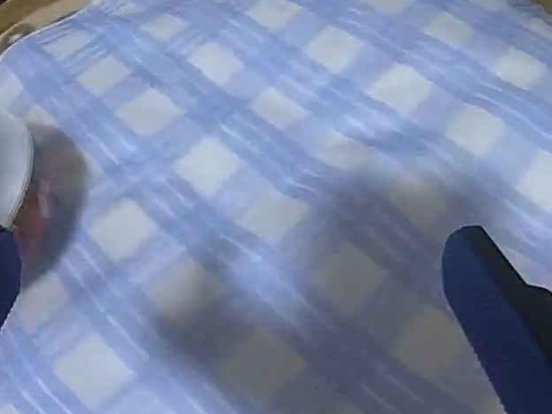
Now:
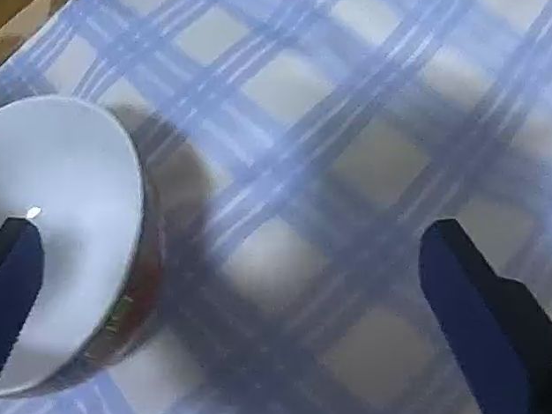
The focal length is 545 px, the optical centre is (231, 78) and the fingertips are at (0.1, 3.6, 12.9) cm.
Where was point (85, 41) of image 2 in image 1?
[16, 77]
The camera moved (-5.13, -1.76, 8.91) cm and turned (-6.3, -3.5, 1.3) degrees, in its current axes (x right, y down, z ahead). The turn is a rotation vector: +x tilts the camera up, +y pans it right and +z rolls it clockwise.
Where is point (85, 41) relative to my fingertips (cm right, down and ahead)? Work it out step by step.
Match in image 1: (16, 77)
Lens distortion: too large to triangulate
Depth ≈ 27.2 cm
Right of the camera ≈ -7.5 cm
Down from the camera ≈ -1.9 cm
Offset = (right, down, depth) - fingertips = (-7.5, -1.9, 27.2) - (0.1, 3.6, 12.9) = (-7.6, -5.5, 14.3) cm
Between the fingers? no
